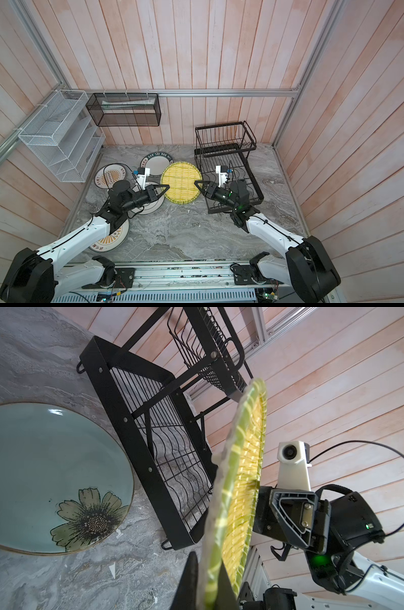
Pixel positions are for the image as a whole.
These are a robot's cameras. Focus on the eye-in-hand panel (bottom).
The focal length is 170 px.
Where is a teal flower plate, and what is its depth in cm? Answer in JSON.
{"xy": [34, 477], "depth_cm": 21.6}
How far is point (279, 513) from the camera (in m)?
0.187
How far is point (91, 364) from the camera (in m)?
0.313
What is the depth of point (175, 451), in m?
0.495
